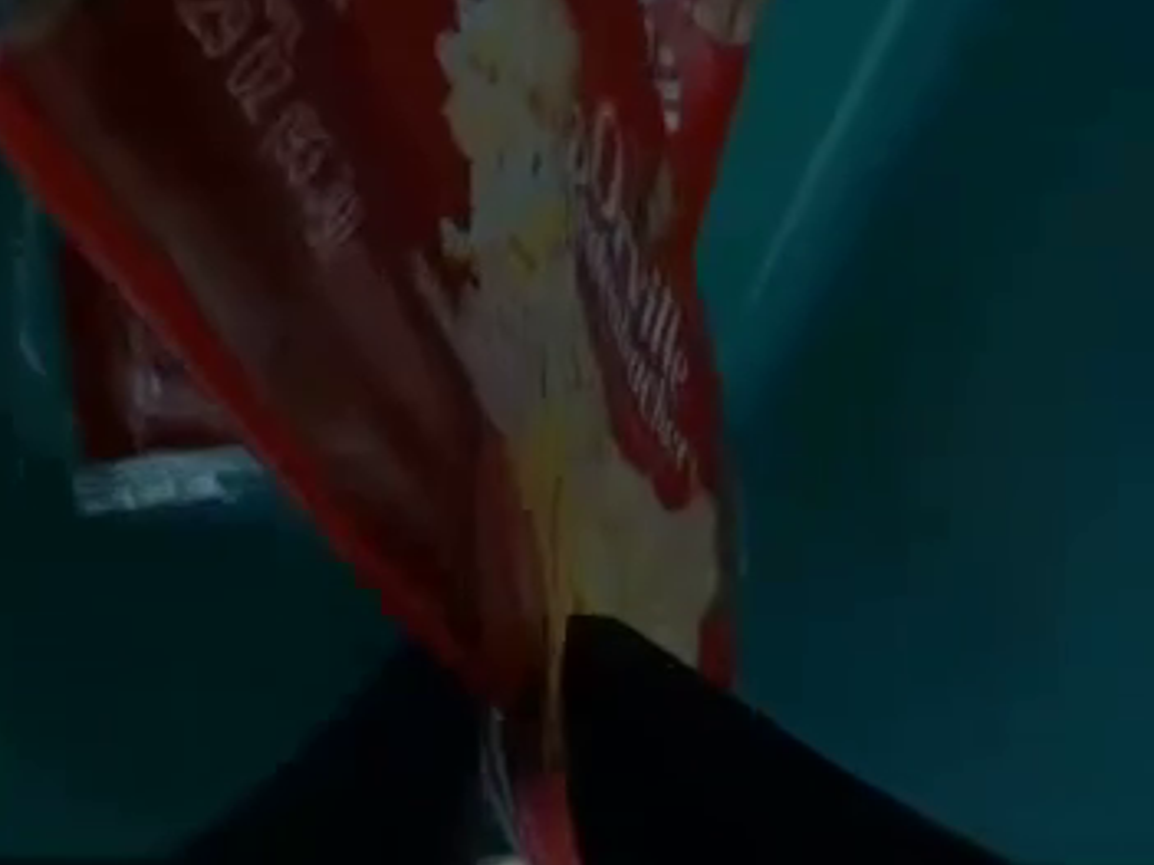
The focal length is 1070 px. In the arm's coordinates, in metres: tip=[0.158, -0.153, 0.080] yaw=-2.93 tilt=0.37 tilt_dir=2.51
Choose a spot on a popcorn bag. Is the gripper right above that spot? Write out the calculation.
Popcorn bag: at (501, 271)
Going straight down, the gripper lands at: (361, 279)
Error right in the picture ≈ 0.000 m
Error up in the picture ≈ 0.037 m
Picture right, in the arm's axes = (cos(yaw), sin(yaw)) = (cos(-2.93), sin(-2.93)) = (-0.978, -0.210)
Picture up, in the arm's axes = (-sin(yaw), cos(yaw)) = (0.210, -0.978)
Move = error right · picture right + error up · picture up = 0.000 · (-0.978, -0.210) + 0.037 · (0.210, -0.978) = (0.008, -0.036) m
New position = tip + move = (0.158, -0.153) + (0.008, -0.036) = (0.166, -0.189) m
Length of the move = √(0.008² + (-0.036)²) = 0.037 m
Lined up (within 0.02 m)? 0.037 ≥ 0.02, so no
